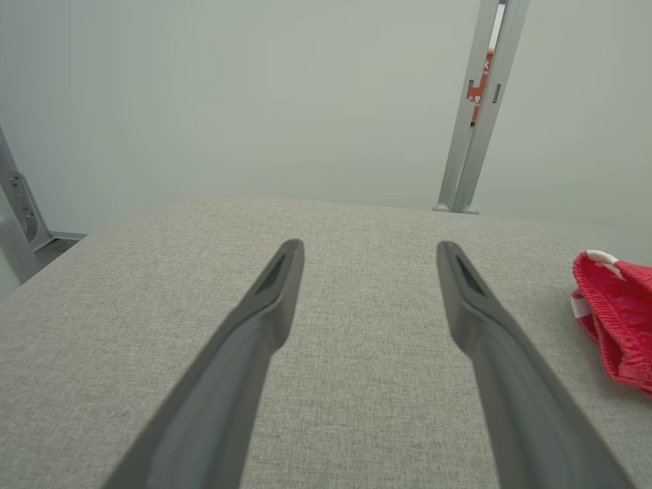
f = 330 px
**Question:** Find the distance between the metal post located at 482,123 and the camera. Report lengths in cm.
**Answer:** Around 62.1 centimetres

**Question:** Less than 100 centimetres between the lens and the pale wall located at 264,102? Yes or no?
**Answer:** Yes

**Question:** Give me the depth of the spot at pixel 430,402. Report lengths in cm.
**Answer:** Around 19.8 centimetres

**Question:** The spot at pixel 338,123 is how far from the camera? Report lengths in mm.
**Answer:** Around 660 millimetres

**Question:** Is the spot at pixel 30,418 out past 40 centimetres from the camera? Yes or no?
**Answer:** No

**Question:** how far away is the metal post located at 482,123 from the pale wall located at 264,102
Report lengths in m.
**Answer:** Around 0.435 metres

